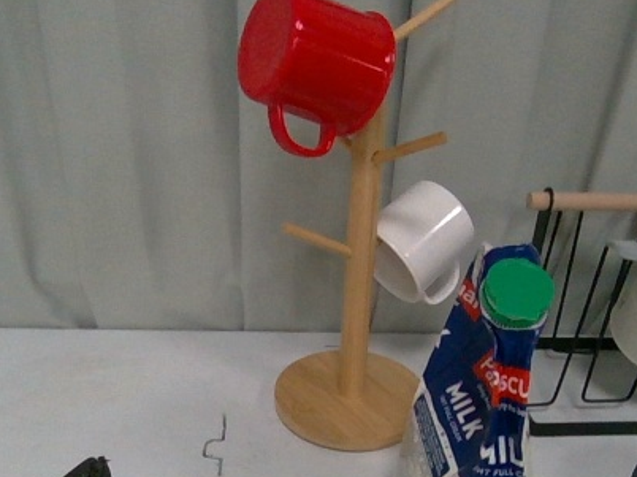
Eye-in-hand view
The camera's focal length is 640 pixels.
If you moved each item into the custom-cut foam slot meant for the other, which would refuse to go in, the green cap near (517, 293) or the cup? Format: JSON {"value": "the cup"}
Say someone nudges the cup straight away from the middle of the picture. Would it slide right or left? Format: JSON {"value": "right"}
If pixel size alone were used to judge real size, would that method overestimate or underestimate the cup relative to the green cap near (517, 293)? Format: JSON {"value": "underestimate"}
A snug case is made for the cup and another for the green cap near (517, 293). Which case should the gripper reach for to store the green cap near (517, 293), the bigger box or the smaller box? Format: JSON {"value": "the smaller box"}
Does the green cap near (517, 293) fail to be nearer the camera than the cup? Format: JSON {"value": "no"}
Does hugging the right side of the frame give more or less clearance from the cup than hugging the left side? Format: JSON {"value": "less"}
